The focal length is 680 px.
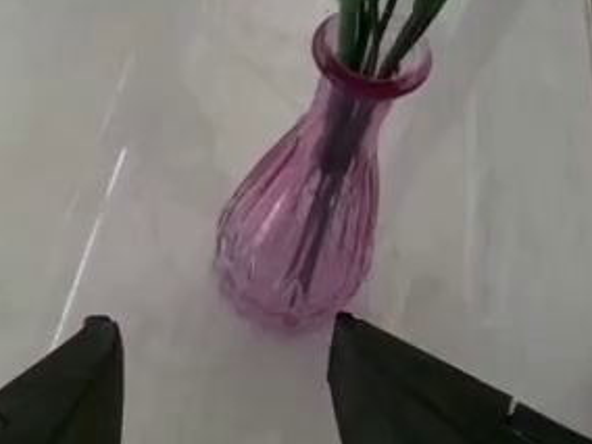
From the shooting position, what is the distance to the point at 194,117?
1.212 feet

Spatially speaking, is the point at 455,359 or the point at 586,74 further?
the point at 586,74

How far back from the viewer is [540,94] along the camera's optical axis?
430 mm

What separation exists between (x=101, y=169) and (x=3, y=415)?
0.286m

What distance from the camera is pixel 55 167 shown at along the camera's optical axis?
335mm

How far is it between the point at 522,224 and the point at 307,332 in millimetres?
134

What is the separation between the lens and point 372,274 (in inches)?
13.45

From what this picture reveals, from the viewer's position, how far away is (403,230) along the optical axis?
14.13 inches

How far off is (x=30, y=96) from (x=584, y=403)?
314mm

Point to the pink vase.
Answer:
[313, 194]

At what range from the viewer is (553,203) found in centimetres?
38.8

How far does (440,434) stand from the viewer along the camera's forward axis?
75 mm

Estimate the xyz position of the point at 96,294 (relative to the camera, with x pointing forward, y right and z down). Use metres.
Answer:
(0.304, -0.093, 0.034)

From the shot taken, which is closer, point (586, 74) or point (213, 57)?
point (213, 57)

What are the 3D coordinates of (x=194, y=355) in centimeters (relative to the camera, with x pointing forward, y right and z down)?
(30.0, -4.6, 6.0)

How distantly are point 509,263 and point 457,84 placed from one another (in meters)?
0.118

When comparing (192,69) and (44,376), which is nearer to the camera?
(44,376)

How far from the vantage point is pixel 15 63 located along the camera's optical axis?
365 millimetres
